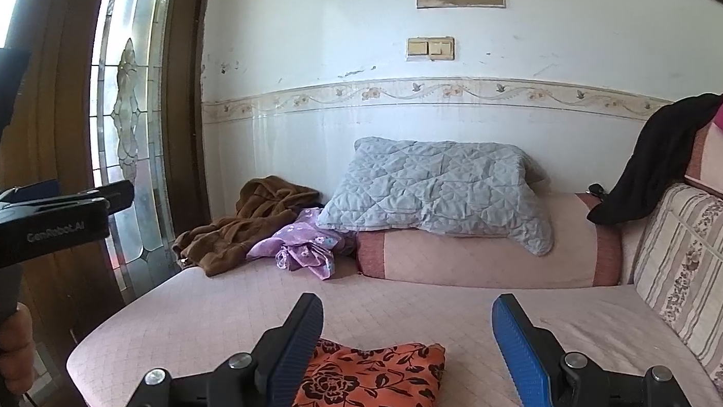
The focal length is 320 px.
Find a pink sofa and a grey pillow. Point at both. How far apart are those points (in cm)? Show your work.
Pink sofa: at (451, 303), depth ≈ 76.4 cm
Grey pillow: at (435, 194), depth ≈ 83.5 cm
Gap in the image plane ≈ 27.5 cm
Depth gap = 83.5 - 76.4 = 7.1 cm
Straight-line distance = √(gap in the image plane² + depth gap²) = √(27.5² + 7.1²) = 28.4 cm
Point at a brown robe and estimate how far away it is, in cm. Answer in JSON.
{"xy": [229, 225], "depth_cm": 94.9}
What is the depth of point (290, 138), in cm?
123.5
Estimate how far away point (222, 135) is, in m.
1.30
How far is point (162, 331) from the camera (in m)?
0.53
